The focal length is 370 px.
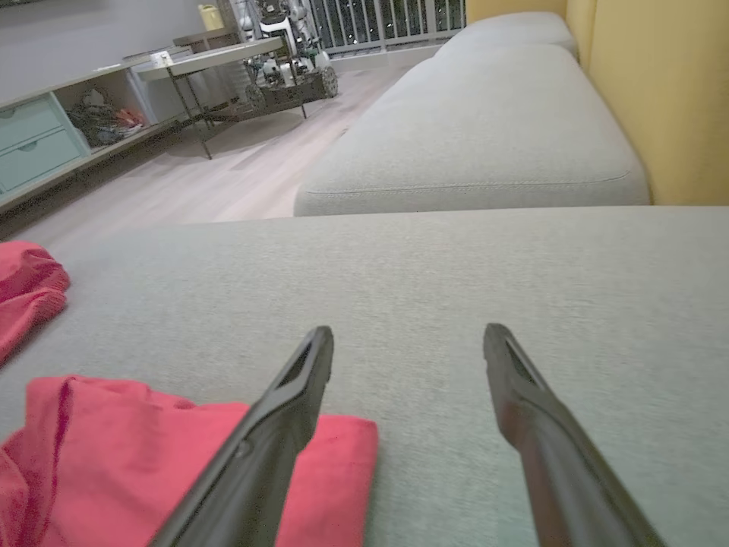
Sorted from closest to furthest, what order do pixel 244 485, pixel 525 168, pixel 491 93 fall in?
pixel 244 485 → pixel 525 168 → pixel 491 93

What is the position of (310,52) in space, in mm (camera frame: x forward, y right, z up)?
(2903, -390, 1616)

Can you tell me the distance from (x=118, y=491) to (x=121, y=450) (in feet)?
0.061

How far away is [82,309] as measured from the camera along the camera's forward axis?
387 mm

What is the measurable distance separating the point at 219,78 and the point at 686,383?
3.709 m

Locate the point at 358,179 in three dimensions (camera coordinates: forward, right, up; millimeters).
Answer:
(618, -8, 149)

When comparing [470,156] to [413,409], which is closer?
[413,409]

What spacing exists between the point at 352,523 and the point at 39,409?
0.568 ft

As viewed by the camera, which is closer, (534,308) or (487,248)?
(534,308)

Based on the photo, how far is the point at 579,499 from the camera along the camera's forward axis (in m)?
0.055

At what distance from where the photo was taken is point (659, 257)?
264 mm

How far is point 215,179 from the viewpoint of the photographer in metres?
1.922

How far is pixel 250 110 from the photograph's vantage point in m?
2.803

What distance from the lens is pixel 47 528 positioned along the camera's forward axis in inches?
6.78

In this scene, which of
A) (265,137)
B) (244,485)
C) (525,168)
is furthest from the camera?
(265,137)

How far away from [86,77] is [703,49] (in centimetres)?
267.6

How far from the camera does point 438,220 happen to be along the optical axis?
38.9cm

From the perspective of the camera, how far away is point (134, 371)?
0.942 feet

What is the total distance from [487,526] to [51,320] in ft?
1.422

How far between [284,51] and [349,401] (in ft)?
9.920

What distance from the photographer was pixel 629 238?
291 mm

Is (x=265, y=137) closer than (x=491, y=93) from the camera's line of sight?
No

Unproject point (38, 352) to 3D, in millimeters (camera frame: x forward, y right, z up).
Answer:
(342, -285, -70)
